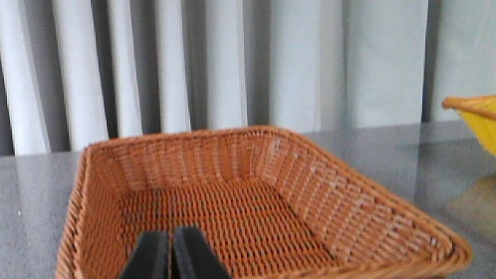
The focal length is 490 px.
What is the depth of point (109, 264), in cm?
35.3
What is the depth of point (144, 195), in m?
0.530
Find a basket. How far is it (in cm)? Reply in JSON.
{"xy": [331, 253], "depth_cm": 39.4}
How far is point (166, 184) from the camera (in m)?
0.556
